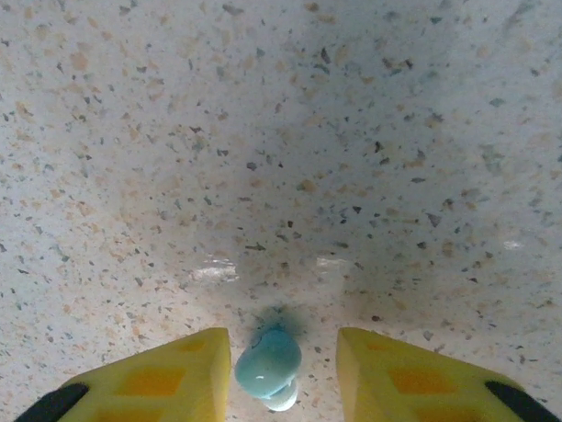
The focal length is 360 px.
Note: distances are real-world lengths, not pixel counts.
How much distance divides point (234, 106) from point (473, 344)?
0.282ft

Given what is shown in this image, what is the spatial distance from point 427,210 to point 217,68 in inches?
2.23

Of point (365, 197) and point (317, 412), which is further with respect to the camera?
point (317, 412)

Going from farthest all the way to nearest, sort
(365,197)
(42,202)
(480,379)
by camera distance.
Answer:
(42,202)
(365,197)
(480,379)

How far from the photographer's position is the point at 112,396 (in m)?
0.060

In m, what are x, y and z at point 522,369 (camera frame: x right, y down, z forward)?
(0.064, 0.042, 0.094)

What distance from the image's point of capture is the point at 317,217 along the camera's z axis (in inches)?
3.49

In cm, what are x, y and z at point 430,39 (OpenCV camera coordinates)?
(2.8, -3.2, 6.8)

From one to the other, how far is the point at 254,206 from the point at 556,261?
0.070m

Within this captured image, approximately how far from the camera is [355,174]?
0.269 ft

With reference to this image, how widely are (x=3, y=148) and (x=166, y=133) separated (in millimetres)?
53

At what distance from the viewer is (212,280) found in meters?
0.104

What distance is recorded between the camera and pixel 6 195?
0.353 feet

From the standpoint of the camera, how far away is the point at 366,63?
7.2 centimetres

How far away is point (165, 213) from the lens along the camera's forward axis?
0.321ft

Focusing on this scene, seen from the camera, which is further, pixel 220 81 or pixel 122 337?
pixel 122 337

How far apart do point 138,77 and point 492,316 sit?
4.10 inches

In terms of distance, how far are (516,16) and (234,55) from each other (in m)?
0.053

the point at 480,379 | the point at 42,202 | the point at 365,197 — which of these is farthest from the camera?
the point at 42,202

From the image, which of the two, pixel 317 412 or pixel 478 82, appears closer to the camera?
pixel 478 82

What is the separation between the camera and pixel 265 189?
0.290ft

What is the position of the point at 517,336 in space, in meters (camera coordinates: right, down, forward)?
(0.060, 0.032, 0.091)

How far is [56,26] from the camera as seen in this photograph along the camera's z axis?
0.270 feet
